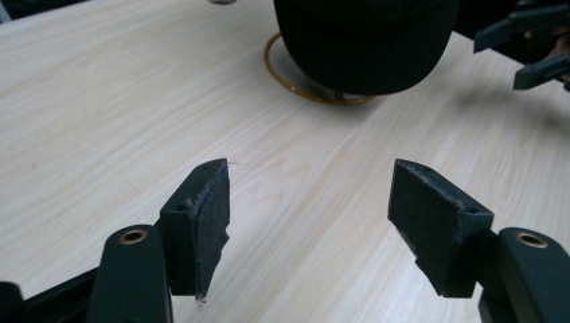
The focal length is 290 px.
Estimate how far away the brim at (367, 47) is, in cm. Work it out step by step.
True size ≈ 14.6 cm
Opposite edges: (287, 47), (444, 47)
Size in the image = 444 - 287 = 157 px
Depth = focal length × true size / size in the image = 290 × 14.6 / 157 = 27.0 cm
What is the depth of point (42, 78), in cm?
28.3
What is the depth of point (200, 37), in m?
0.372
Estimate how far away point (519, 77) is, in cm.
27.6
